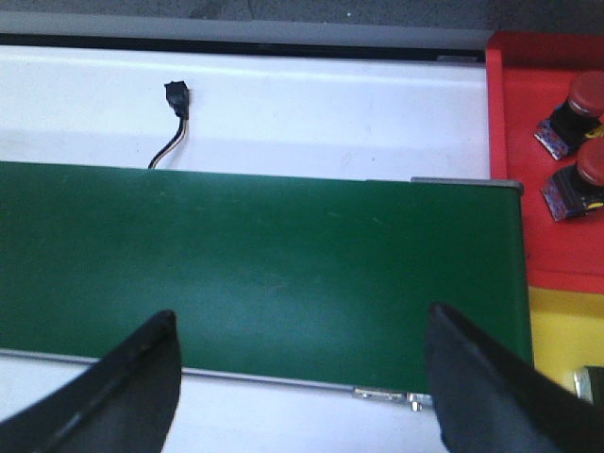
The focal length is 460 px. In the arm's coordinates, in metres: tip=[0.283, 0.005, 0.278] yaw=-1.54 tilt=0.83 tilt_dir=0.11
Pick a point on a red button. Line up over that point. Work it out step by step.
Red button: pixel (586, 93)
Spot straight below the gripper: (344, 414)
Offset right in the picture ≈ 0.197 m
Offset up in the picture ≈ 0.211 m
Picture right, in the arm's axes = (cos(yaw), sin(yaw)) = (cos(-1.54), sin(-1.54)) = (0.031, -1.000)
Picture up, in the arm's axes = (-sin(yaw), cos(yaw)) = (1.000, 0.031)
Move = offset right * picture right + offset up * picture up = 0.197 * (0.031, -1.000) + 0.211 * (1.000, 0.031) = (0.217, -0.190) m
Goal = tip + move = (0.283, 0.005) + (0.217, -0.190) = (0.500, -0.185) m
Distance to move = sqrt(0.217^2 + (-0.190)^2) = 0.288 m
Lined up to begin with (within 0.02 m)? 0.288 >= 0.02, so no
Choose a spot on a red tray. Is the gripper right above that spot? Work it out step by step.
Red tray: pixel (531, 66)
Spot straight below the gripper: (344, 414)
Offset right in the picture ≈ 0.198 m
Offset up in the picture ≈ 0.302 m
Picture right, in the arm's axes = (cos(yaw), sin(yaw)) = (cos(-1.54), sin(-1.54)) = (0.031, -1.000)
Picture up, in the arm's axes = (-sin(yaw), cos(yaw)) = (1.000, 0.031)
Move = offset right * picture right + offset up * picture up = 0.198 * (0.031, -1.000) + 0.302 * (1.000, 0.031) = (0.308, -0.189) m
Goal = tip + move = (0.283, 0.005) + (0.308, -0.189) = (0.591, -0.184) m
Distance to move = sqrt(0.308^2 + (-0.189)^2) = 0.361 m
Lined up (within 0.02 m)? 0.361 >= 0.02, so no
